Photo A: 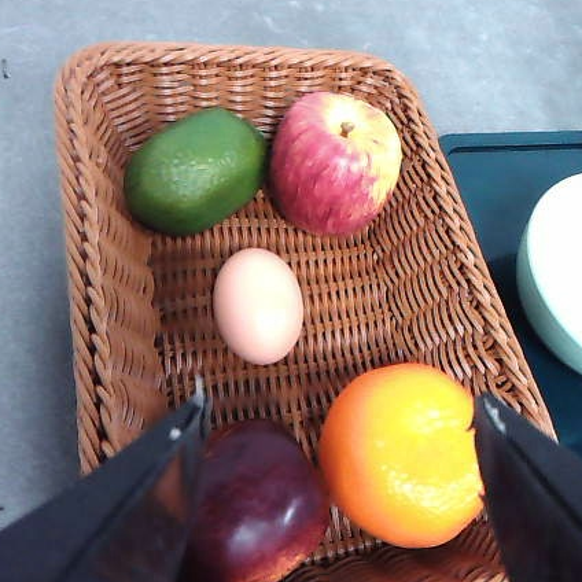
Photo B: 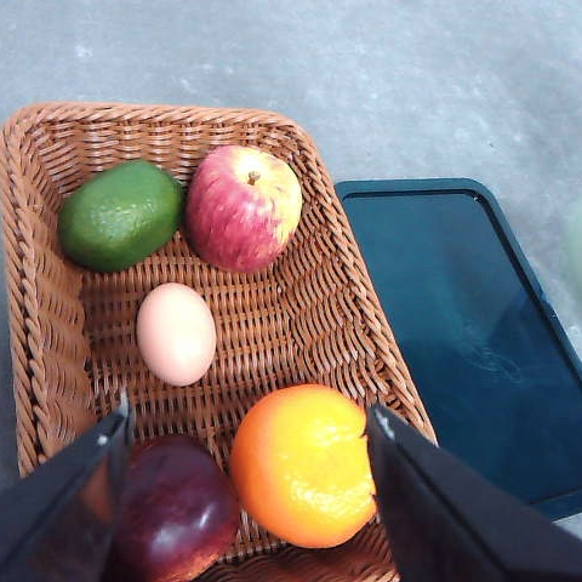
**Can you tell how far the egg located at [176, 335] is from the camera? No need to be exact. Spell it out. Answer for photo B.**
Thirty centimetres.

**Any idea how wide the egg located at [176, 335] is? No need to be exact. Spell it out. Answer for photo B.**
Four centimetres.

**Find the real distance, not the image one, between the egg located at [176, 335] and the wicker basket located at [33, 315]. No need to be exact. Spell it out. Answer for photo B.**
Seven centimetres.

